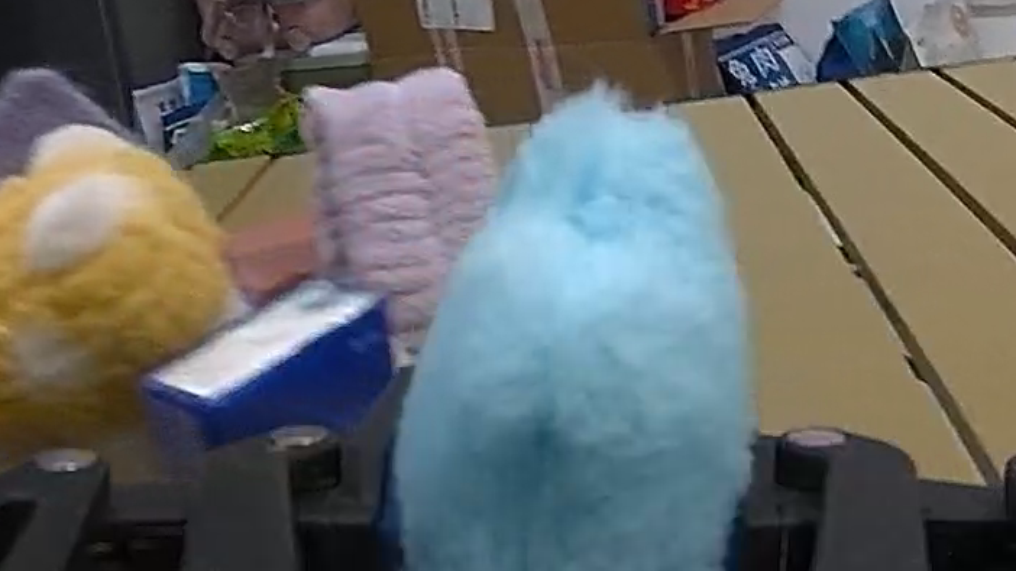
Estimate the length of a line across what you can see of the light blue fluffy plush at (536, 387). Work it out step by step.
True size ≈ 3.4 cm
Endpoints: (410, 377), (754, 406)
Size in the image = √((754 - 410)² + (406 - 377)²) = 345 px
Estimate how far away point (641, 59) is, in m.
1.62
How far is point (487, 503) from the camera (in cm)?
9.5
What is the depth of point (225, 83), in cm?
217.6
